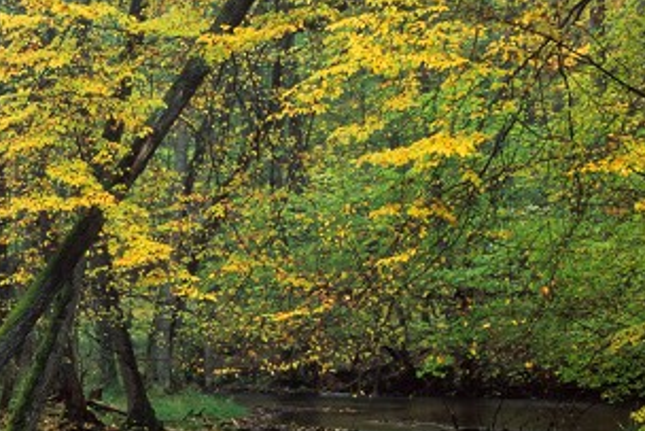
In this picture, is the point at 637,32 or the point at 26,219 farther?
the point at 26,219

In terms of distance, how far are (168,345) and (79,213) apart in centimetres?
1312

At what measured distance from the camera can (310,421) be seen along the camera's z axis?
97.9 feet

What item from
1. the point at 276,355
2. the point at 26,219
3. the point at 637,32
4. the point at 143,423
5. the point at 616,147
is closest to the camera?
the point at 616,147

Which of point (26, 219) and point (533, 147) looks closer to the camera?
point (533, 147)

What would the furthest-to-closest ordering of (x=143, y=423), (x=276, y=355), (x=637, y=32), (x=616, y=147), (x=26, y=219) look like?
(x=276, y=355) > (x=143, y=423) > (x=26, y=219) > (x=637, y=32) > (x=616, y=147)

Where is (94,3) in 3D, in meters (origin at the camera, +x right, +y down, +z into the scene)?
(-2.78, -2.59, 16.27)

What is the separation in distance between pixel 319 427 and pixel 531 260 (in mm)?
13081

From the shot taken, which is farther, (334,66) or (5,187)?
(5,187)

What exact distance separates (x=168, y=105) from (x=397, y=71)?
5660 mm

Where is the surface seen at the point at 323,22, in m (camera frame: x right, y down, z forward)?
(0.00, -2.39, 16.79)

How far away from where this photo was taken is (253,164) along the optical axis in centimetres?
1839

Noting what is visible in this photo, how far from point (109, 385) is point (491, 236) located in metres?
18.0

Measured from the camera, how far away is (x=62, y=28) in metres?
16.7

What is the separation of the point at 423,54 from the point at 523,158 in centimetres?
332

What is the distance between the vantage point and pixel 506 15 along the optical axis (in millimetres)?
14045

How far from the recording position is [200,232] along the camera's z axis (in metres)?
21.1

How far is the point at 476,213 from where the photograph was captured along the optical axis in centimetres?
1528

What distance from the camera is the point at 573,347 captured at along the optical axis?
54.2 ft

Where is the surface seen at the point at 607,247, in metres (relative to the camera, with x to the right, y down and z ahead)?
(3.36, 0.38, 16.27)

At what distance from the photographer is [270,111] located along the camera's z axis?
1913cm

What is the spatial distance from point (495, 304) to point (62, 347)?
808 centimetres

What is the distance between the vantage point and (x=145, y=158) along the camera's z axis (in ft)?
58.6
